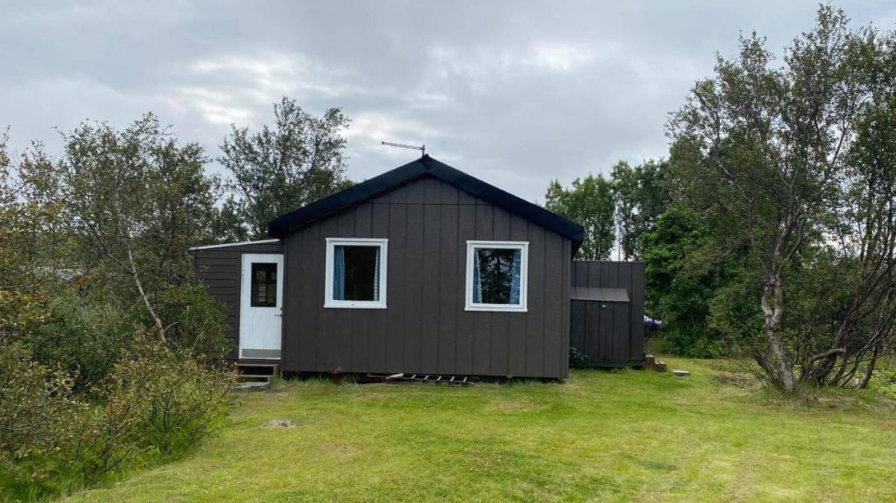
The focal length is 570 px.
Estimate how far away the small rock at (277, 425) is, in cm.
600.4
